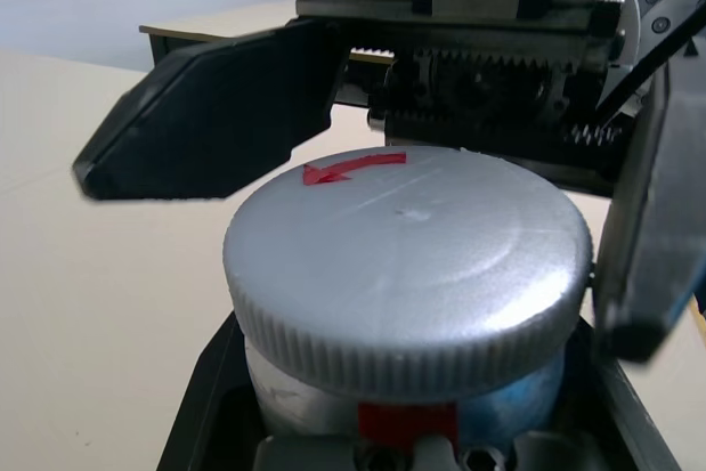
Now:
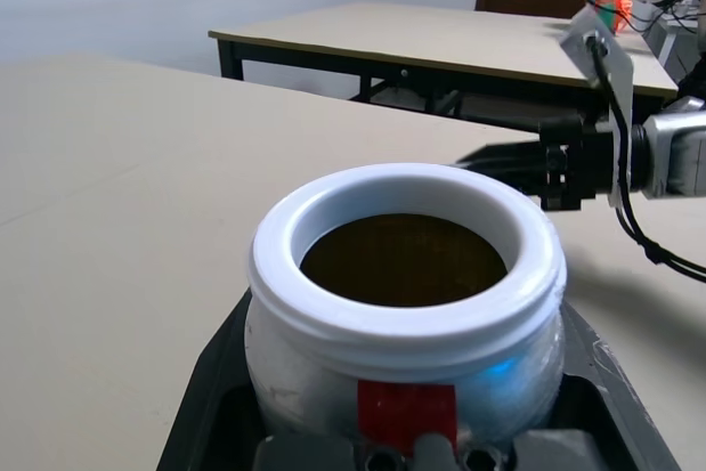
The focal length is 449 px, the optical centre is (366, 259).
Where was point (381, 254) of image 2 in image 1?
moved
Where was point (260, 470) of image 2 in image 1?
on the gripper
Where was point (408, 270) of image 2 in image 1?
moved
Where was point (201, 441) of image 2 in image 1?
on the gripper
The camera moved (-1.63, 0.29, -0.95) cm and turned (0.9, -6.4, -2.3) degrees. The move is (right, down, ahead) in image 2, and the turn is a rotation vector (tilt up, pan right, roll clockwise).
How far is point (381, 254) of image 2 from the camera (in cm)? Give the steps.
In image 1: it moved, so can't triangulate
Depth ≈ 9.8 cm
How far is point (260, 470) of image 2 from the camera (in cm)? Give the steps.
In image 1: it moves with the camera, so can't triangulate
Depth ≈ 6.0 cm
